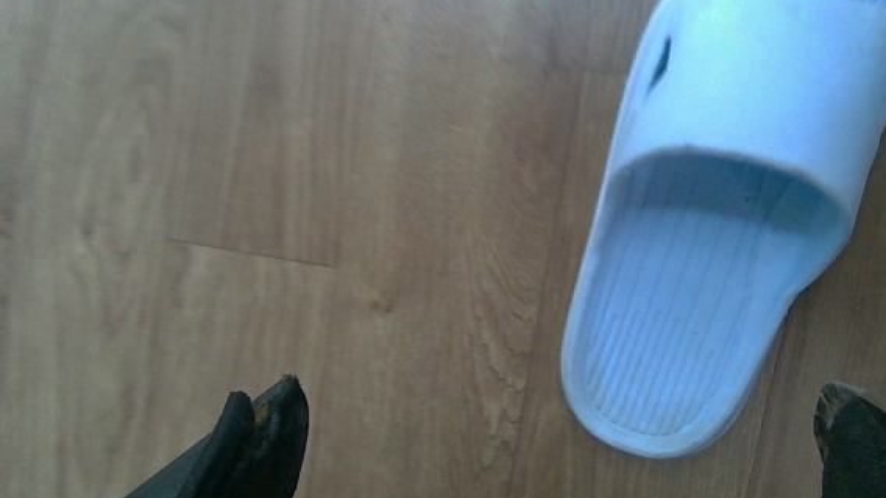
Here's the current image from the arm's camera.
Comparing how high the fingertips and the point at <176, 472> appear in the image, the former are higher.
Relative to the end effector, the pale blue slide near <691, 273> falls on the right.
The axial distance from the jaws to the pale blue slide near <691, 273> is 14.7 centimetres.
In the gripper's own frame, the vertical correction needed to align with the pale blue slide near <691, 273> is 6.4 centimetres down.
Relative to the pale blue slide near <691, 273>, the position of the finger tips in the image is lower.
